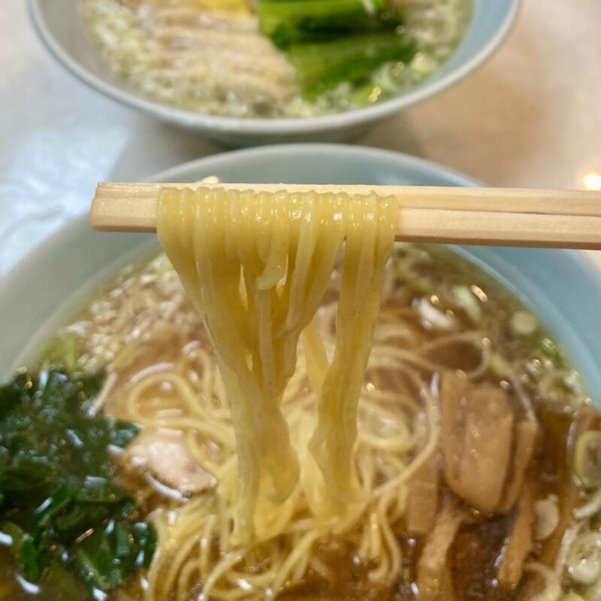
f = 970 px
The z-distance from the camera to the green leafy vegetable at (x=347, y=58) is 0.409 m.
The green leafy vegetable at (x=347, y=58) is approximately 0.018 m in width.
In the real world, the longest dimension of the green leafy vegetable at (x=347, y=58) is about 0.050 m.
